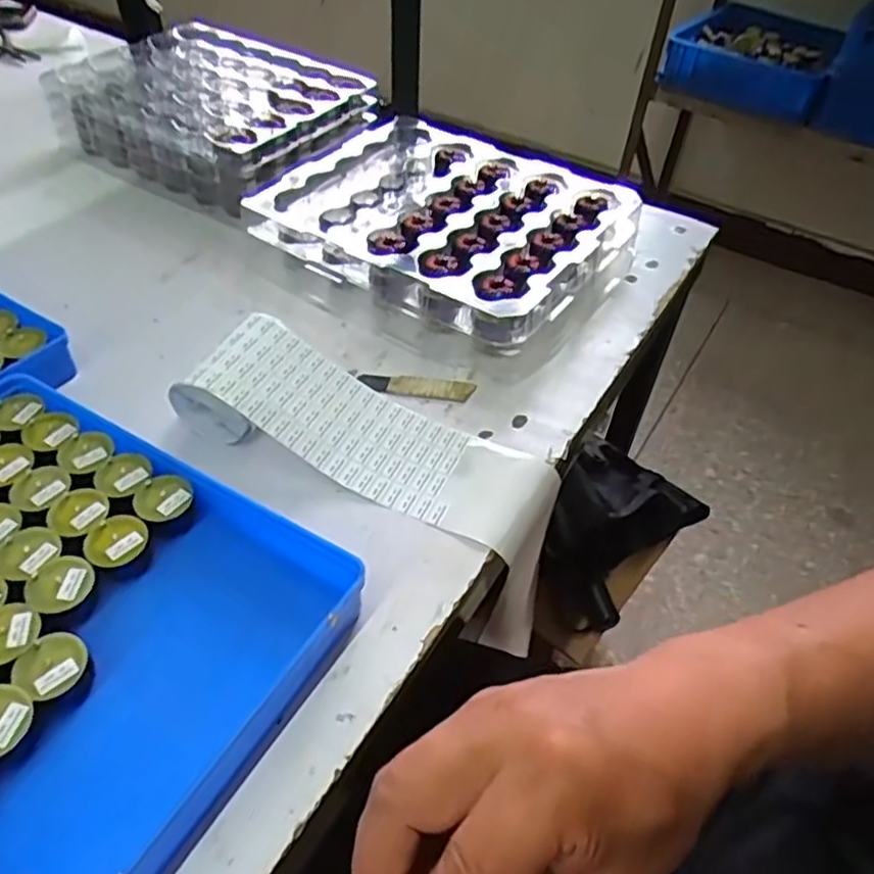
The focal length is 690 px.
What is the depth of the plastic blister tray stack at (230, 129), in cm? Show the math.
Endpoints: (41, 76), (378, 99)
True span ≈ 39.5 cm
Span in the image = √((378 − 41)² + (99 − 76)²) = 338 px
Depth = focal length × true span ÷ span in the image = 690 × 39.5 ÷ 338 = 80.6 cm
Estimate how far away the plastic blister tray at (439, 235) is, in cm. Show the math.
Endpoints: (243, 199), (572, 303)
True span ≈ 34.0 cm
Span in the image = √((572 − 243)² + (303 − 199)²) = 345 px
Depth = focal length × true span ÷ span in the image = 690 × 34.0 ÷ 345 = 68.0 cm
